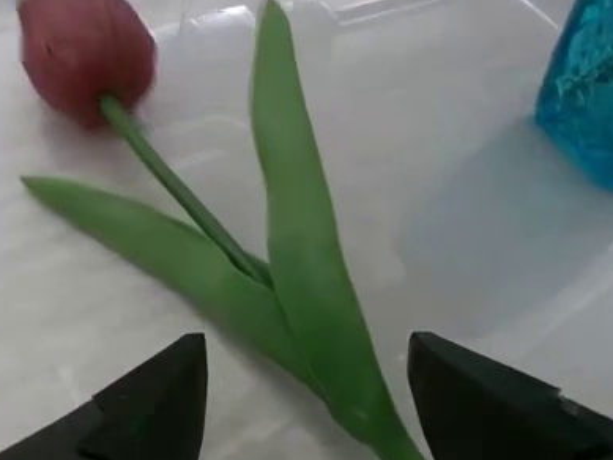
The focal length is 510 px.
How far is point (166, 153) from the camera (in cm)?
15.1
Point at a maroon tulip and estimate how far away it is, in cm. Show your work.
Position in the image: (84, 52)
Edges: (21, 58), (156, 58)
Size in pixels = 156 - 21 = 135 px
Physical size ~ 3.5 cm
Depth = focal length * physical size / size in pixels = 510 * 3.5 / 135 = 13.2 cm
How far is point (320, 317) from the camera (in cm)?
11.1
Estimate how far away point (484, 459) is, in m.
0.077
